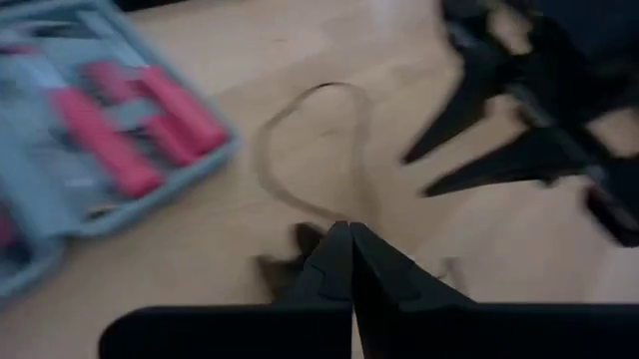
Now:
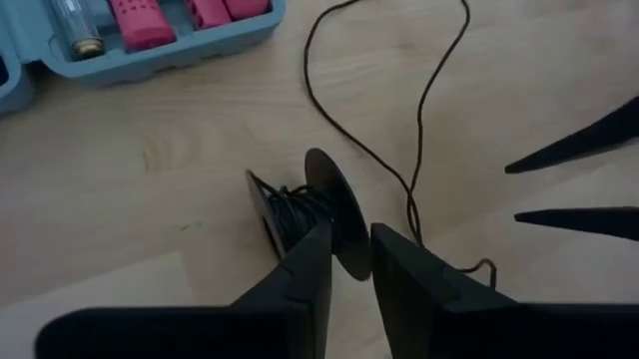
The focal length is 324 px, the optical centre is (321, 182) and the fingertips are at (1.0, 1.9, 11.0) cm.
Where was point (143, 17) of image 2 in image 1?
[138, 173]
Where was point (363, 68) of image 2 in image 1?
[307, 157]
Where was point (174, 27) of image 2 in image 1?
[161, 172]
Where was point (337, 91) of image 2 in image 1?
[295, 178]
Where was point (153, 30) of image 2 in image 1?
[147, 179]
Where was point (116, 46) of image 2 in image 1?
[122, 200]
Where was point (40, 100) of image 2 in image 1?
[66, 263]
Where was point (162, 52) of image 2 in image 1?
[160, 192]
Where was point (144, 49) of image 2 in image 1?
[144, 195]
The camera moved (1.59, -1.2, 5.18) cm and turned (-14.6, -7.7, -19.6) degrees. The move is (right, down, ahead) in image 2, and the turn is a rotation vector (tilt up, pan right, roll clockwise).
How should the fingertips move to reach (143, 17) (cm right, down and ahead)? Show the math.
Same point in image 1: (138, 173)
Lens distortion: small
With the camera's turn undone = (138, 173) rotated by (14.6, 7.7, 19.6) degrees = (209, 38)
Disparity in x = 209 - 143 = 66 px
Pixels from centre = 209 - 321 = -112 px
Depth = (focal length * move right - pixels from centre * move ahead) / disparity = (324 * 1.59 - (-112) * 5.18) / 66 = (515.16 - (-580.16)) / 66 = 1095.32 / 66 = 16.6 cm
Right of the camera: about -9.2 cm
Down from the camera: about -8.5 cm
Offset = (right, down, depth) - fingertips = (-9.2, -8.5, 16.6) - (1.0, 1.9, 11.0) = (-10.2, -10.4, 5.6) cm
If I closed now, would that point be between the fingertips? no
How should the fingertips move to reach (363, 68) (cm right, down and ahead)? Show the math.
Same point in image 1: (307, 157)
Lens distortion: small, but the shift is too small to rely on once the turn is undone
Depth: about 21.7 cm
Right of the camera = (x - centre x) * depth / focal length = (363 - 321) * 21.7 / 324 = 2.8 cm
Down from the camera = (y - centre y) * depth / focal length = (68 - 182) * 21.7 / 324 = -7.6 cm
Offset = (right, down, depth) - fingertips = (2.8, -7.6, 21.7) - (1.0, 1.9, 11.0) = (1.8, -9.5, 10.7) cm
If I closed now, would that point be between the fingertips? no
